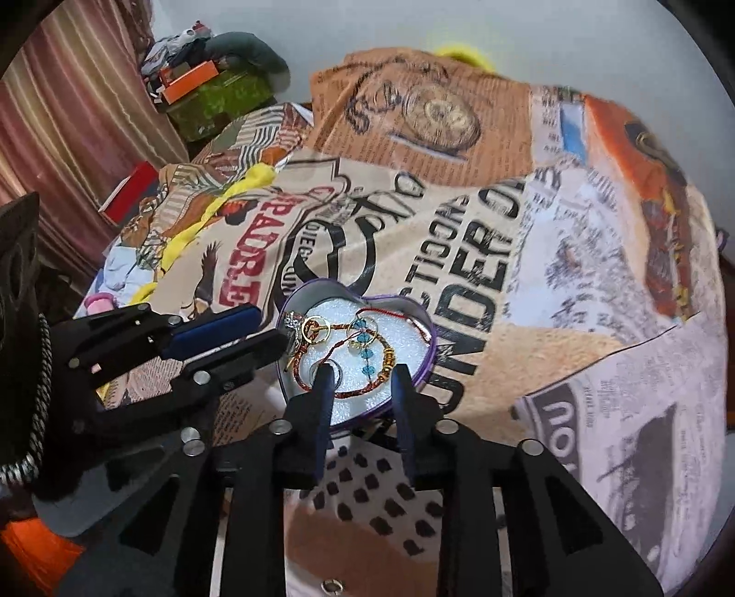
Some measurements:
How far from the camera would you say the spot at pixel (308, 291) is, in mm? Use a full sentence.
The camera is separated from the spot at pixel (308, 291) by 190 mm.
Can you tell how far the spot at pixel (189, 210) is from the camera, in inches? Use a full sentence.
The spot at pixel (189, 210) lies at roughly 24.1 in from the camera.
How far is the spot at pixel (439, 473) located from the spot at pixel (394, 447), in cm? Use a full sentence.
Measured in 3D, the distance from the spot at pixel (439, 473) to the spot at pixel (394, 447) is 8.5 cm.
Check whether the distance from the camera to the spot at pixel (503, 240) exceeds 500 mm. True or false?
False.
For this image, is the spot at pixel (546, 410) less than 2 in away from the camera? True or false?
False.
